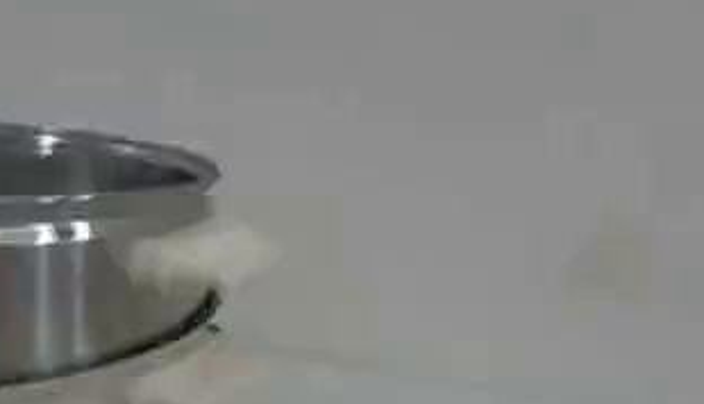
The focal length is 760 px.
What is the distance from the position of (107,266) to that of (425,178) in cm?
38.9

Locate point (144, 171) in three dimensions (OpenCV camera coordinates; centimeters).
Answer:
(-12.9, -1.8, 48.3)

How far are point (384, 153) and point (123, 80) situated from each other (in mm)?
266

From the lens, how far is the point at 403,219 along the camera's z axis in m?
0.671

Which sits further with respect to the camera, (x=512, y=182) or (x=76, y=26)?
(x=76, y=26)

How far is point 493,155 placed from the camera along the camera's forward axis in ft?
2.112

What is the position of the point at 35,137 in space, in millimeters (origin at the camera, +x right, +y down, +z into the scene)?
(-212, -42, 523)

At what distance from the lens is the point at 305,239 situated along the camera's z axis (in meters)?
0.695

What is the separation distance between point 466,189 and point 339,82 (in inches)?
5.64

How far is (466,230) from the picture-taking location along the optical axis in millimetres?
658

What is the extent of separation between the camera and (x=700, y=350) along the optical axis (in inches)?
24.47

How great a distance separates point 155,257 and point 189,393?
61 millimetres

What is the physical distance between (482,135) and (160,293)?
386 mm

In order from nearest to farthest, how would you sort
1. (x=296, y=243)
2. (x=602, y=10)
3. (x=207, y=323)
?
(x=207, y=323)
(x=602, y=10)
(x=296, y=243)

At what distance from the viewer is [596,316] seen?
0.640 meters

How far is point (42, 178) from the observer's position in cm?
52.6

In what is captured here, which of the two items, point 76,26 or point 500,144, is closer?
point 500,144

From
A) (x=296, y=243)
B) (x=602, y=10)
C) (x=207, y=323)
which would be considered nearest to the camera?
(x=207, y=323)

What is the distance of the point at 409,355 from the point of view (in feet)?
2.253

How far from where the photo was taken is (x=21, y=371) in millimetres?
290

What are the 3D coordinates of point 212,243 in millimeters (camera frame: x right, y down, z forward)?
(-63, 20, 347)

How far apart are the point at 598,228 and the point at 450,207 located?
12.6 cm
